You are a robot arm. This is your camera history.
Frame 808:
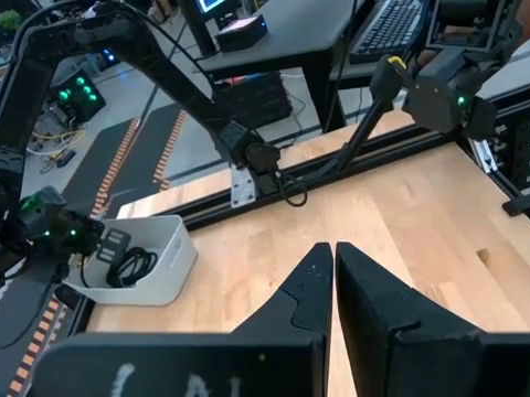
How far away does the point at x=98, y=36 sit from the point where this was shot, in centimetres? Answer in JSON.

{"estimate_cm": 45}

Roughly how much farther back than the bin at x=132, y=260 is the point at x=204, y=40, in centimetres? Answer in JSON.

{"estimate_cm": 37}

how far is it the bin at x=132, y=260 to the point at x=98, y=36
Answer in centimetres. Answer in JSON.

{"estimate_cm": 38}

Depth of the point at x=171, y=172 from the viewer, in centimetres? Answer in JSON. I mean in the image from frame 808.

{"estimate_cm": 273}

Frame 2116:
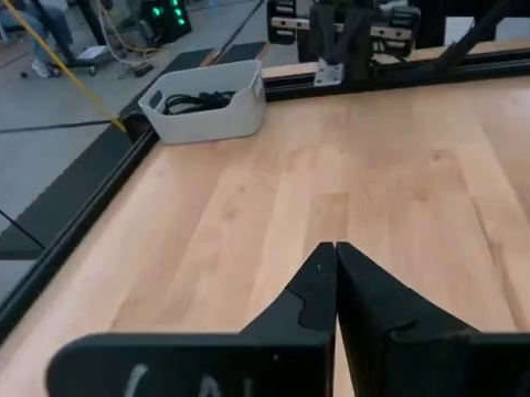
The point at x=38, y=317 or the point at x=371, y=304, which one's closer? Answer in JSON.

{"estimate": "point at x=371, y=304"}

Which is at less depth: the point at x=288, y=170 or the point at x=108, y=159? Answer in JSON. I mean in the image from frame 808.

{"estimate": "point at x=288, y=170"}

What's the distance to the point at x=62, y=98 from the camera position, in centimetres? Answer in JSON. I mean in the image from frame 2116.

{"estimate_cm": 366}

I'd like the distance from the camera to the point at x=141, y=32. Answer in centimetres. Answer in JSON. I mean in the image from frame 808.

{"estimate_cm": 47}

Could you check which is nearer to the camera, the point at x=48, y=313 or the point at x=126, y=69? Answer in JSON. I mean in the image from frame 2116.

{"estimate": "point at x=48, y=313"}

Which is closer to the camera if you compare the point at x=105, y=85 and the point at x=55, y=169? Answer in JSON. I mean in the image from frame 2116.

{"estimate": "point at x=55, y=169"}

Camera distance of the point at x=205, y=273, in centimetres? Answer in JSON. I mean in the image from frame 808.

{"estimate_cm": 63}

